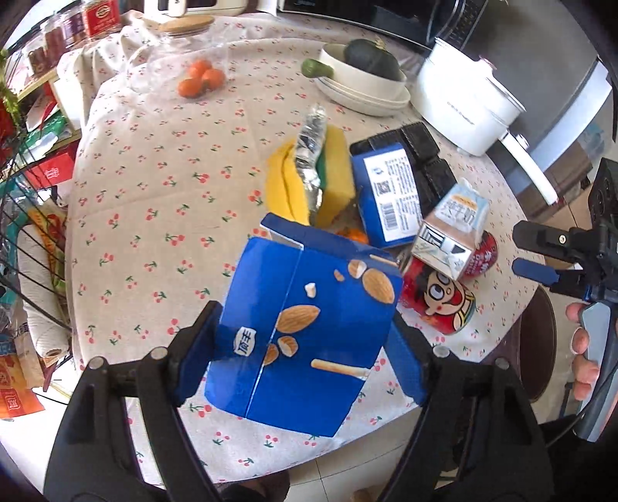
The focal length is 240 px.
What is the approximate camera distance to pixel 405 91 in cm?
32.7

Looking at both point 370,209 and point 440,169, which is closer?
point 370,209

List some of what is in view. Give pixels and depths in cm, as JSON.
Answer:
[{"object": "light-blue milk carton", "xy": [452, 231], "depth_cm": 15.2}, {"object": "blue almond snack box", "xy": [304, 331], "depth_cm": 9.0}, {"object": "yellow sponge", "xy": [336, 173], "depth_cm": 18.5}, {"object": "cherry-print cloth", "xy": [162, 185], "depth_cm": 21.6}]

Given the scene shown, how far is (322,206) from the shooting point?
0.640 ft

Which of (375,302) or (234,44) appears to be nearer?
(375,302)

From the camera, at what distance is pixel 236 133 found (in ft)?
0.87

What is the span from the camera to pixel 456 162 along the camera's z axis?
0.35 metres

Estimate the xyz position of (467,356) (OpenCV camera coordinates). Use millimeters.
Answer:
(181, 122, 185)

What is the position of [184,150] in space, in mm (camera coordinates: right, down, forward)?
(-134, -108, 240)

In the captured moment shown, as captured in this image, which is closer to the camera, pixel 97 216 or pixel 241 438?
pixel 241 438

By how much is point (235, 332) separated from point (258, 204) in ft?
0.51

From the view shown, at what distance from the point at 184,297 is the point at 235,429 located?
0.12 m

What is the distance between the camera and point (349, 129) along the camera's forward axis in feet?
1.01

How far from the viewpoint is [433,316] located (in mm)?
173

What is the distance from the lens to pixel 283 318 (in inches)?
3.57

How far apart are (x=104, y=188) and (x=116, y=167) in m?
0.03

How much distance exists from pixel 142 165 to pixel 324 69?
0.27 meters

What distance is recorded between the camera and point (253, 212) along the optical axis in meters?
0.22
